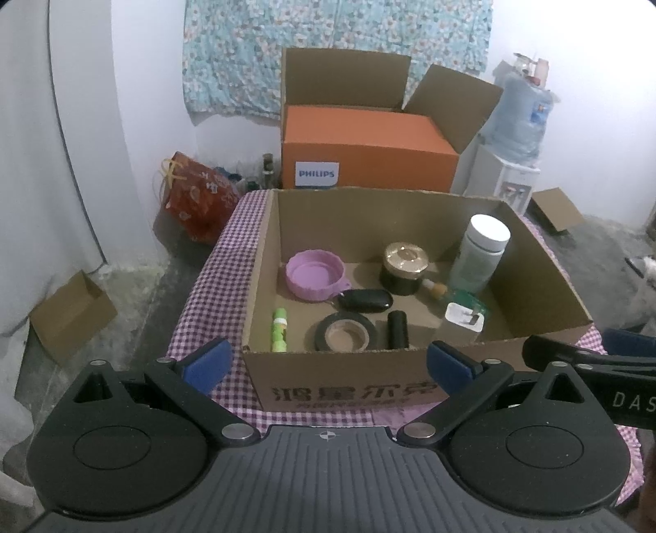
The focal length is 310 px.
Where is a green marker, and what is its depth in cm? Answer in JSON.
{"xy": [279, 330], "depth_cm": 31.4}
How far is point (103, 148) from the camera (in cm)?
73.0
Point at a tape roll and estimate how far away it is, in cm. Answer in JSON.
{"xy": [340, 332], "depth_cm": 32.8}
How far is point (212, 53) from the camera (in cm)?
102.4
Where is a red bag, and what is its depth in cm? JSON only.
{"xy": [201, 199], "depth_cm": 94.5}
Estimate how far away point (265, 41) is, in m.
1.01
